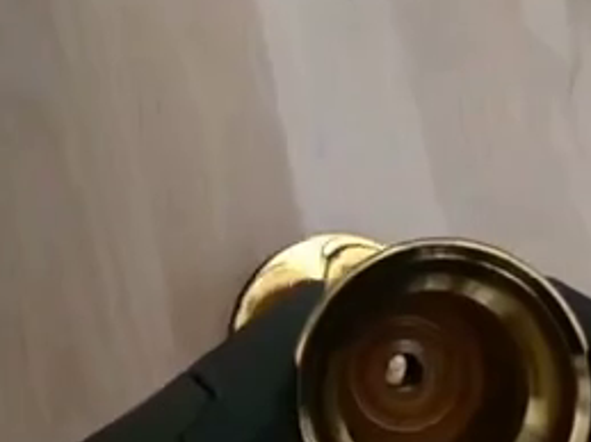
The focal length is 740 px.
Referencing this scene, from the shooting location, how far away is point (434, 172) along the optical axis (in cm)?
24.9

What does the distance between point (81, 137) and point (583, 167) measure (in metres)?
0.172

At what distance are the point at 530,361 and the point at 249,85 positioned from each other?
0.190 m

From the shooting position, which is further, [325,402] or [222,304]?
[222,304]

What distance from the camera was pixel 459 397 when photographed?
3.29 inches

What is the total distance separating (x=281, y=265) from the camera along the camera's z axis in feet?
0.784

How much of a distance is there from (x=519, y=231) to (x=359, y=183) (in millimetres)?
57

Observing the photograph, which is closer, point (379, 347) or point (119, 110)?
point (379, 347)

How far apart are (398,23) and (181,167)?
9.1cm

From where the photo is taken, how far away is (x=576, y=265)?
0.799 ft

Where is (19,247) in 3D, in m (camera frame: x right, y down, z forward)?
(-0.090, 0.008, 0.248)

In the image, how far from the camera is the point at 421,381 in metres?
0.084

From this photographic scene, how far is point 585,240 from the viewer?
24.5 centimetres

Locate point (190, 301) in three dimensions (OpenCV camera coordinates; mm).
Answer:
(-34, 26, 244)

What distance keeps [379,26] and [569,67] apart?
0.069m

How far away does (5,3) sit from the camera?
26.1 centimetres

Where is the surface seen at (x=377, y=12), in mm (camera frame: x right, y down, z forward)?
(30, -75, 258)

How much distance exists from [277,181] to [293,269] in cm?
3.2

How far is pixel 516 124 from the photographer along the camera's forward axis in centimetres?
25.1

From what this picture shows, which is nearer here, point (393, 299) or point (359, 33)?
point (393, 299)

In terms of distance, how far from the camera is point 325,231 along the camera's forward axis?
0.809 ft
